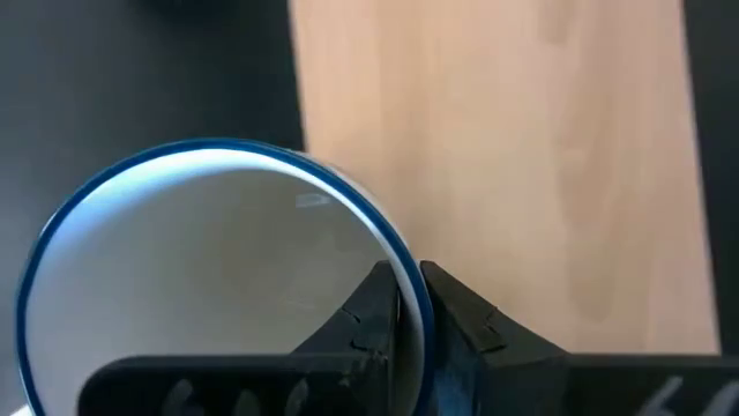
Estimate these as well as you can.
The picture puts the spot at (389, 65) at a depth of 18.4 cm.
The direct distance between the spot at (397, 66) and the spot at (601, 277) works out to 14.2 cm.
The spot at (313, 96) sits 18.8 cm from the camera.
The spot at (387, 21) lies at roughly 18.4 cm from the camera.
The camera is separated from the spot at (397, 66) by 18.4 cm.
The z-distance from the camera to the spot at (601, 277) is 17.8 cm.
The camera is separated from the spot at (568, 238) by 17.8 cm.
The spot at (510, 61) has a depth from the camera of 18.0 cm.
